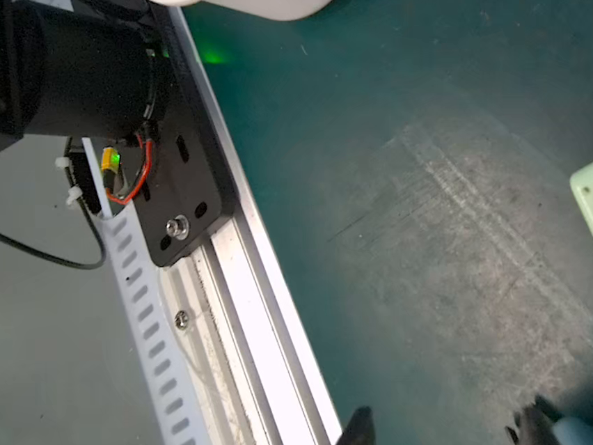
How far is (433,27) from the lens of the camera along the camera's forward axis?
0.186 metres

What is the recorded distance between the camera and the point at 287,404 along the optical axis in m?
0.253

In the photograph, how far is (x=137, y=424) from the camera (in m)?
0.339

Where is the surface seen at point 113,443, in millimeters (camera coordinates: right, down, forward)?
(-107, 129, 358)

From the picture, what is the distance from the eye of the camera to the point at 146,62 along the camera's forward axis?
28.9cm

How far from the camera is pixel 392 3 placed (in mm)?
200

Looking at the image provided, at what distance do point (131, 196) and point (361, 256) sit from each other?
0.523ft

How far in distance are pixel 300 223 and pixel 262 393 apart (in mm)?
86

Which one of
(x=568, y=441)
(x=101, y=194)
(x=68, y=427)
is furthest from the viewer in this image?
(x=68, y=427)

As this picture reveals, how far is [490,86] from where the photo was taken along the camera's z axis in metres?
0.170

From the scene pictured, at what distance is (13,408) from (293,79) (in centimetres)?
35.1

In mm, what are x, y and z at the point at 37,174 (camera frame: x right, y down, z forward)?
(-184, -37, 423)

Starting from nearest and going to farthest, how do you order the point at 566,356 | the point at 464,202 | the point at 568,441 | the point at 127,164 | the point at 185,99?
the point at 568,441, the point at 566,356, the point at 464,202, the point at 185,99, the point at 127,164

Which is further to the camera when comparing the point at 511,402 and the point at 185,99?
the point at 185,99

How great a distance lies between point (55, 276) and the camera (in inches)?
16.03

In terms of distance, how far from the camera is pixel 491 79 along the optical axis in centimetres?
16.9

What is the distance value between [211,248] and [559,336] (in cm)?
19.8

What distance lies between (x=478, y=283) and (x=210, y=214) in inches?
5.99

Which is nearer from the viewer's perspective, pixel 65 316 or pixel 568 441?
pixel 568 441

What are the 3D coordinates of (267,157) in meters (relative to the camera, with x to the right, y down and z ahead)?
(-0.012, -0.032, 0.257)

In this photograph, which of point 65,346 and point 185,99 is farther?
point 65,346

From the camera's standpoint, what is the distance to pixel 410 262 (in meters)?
0.200

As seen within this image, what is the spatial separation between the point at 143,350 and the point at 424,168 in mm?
221
